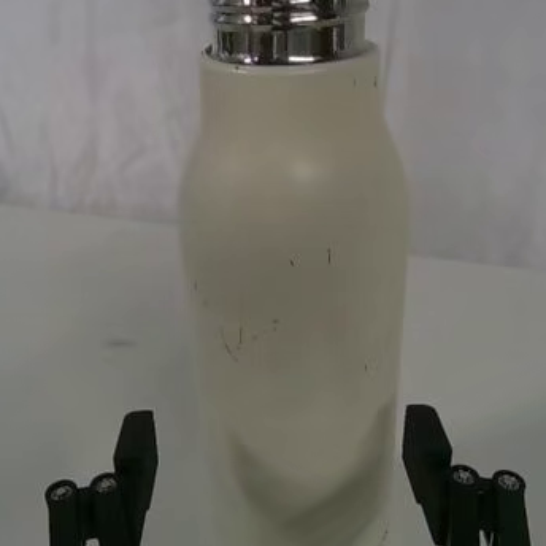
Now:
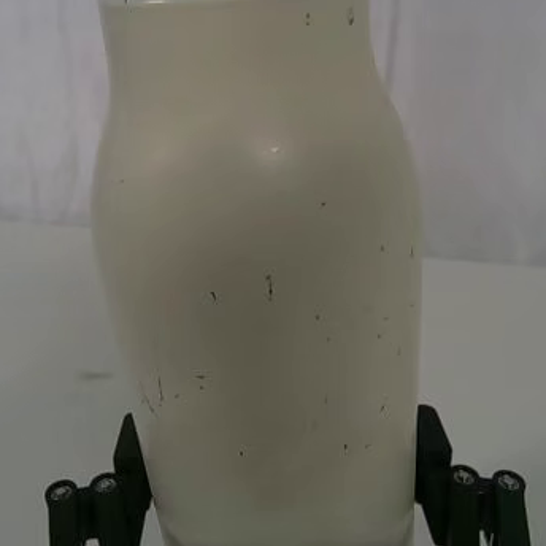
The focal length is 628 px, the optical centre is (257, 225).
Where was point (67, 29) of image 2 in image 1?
[94, 36]
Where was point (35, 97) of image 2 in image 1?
[60, 96]
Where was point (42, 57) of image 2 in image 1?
[68, 60]
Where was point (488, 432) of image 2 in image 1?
[454, 399]
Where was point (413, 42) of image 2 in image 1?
[405, 65]
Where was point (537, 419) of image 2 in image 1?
[495, 390]
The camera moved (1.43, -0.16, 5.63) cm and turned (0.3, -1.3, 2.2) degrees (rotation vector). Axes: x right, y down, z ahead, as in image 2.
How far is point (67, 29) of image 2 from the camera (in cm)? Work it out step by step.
Match in image 1: (94, 36)
Lens distortion: small
Corrected for the turn = (94, 36) rotated by (-0.3, 1.3, -2.2) degrees = (102, 47)
Parallax in x = 102 - 67 = 35 px
Pixels from centre = 102 - 257 = -155 px
Depth = (focal length * move right - pixels from centre * move ahead) / parallax = (628 * 1.43 - (-155) * 5.63) / 35 = (898.04 - (-872.65)) / 35 = 1770.69 / 35 = 50.6 cm
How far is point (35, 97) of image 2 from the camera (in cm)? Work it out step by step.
Match in image 1: (60, 96)
Lens distortion: small
Corrected for the turn = (60, 96) rotated by (-0.3, 1.3, -2.2) degrees = (71, 108)
Parallax in x = 71 - 35 = 36 px
Pixels from centre = 71 - 257 = -186 px
Depth = (focal length * move right - pixels from centre * move ahead) / parallax = (628 * 1.43 - (-186) * 5.63) / 36 = (898.04 - (-1047.18)) / 36 = 1945.22 / 36 = 54.0 cm
